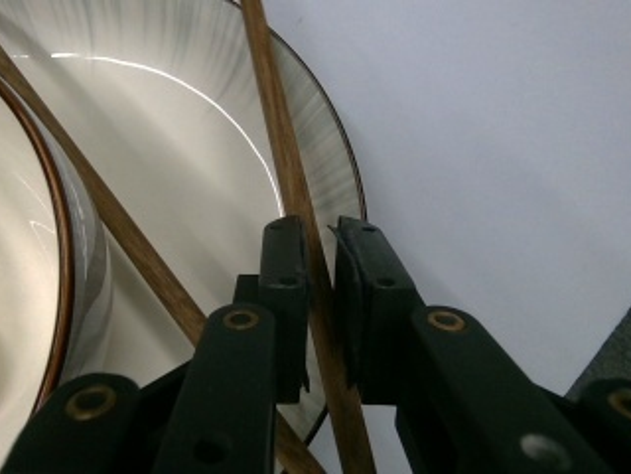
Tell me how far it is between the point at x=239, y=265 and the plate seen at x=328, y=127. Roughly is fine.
5 centimeters
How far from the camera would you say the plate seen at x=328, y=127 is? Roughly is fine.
12 centimeters
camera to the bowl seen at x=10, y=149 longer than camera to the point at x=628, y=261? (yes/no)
no
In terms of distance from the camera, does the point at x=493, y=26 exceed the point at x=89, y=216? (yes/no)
yes
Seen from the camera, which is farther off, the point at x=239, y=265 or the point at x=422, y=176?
the point at x=422, y=176
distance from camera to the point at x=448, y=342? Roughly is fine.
7 centimeters
